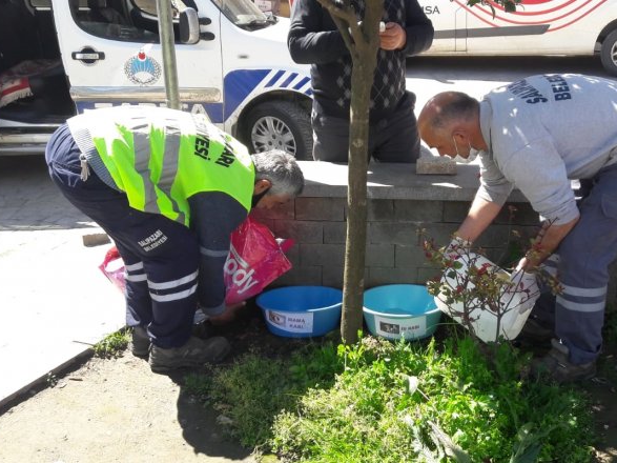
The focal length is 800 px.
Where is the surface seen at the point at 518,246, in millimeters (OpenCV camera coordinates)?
(1027, 75, 3875)

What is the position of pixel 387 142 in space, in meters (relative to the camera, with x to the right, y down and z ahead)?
(0.42, -0.48, 4.30)

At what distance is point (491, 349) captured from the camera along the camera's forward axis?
3200 millimetres

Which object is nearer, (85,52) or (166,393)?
(166,393)

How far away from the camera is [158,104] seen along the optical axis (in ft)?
22.1

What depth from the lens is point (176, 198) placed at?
3.37 m

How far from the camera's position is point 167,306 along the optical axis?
3.50 metres

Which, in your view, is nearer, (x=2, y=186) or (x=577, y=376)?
(x=577, y=376)

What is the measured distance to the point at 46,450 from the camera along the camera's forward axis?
3168 mm

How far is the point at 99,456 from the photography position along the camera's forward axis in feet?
10.3

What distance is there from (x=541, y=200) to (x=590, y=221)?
0.32 m

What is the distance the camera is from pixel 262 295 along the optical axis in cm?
408

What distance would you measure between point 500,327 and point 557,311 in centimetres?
27

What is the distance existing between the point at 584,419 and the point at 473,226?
0.89 meters

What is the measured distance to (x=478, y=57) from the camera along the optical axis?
12.8m

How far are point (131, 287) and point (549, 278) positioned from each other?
72.0 inches

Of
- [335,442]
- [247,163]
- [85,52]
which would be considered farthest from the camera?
[85,52]

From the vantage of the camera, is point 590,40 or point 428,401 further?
point 590,40

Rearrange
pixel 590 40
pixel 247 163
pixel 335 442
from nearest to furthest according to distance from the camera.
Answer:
pixel 335 442
pixel 247 163
pixel 590 40

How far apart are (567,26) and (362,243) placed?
28.0 ft

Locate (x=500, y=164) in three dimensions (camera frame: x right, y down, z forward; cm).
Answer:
(73, -25, 302)

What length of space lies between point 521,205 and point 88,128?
198cm

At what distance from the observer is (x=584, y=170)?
10.3 feet
